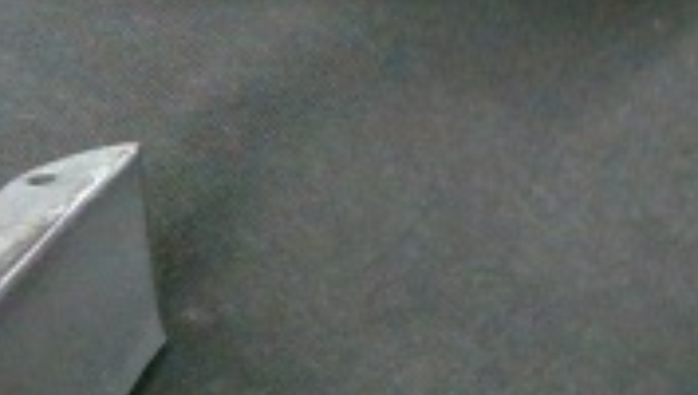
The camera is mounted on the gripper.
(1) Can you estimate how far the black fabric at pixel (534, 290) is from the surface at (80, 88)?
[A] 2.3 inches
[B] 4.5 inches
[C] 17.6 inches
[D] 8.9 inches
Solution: A
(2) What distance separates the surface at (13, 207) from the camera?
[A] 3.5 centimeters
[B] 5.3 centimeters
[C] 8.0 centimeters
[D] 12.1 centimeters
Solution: C
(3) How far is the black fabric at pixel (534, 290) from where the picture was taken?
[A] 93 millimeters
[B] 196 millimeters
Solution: A
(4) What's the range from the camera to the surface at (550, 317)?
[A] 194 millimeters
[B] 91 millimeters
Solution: B
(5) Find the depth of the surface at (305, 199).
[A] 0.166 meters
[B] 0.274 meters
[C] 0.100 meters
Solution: C
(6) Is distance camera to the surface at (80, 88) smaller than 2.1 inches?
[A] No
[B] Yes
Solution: A
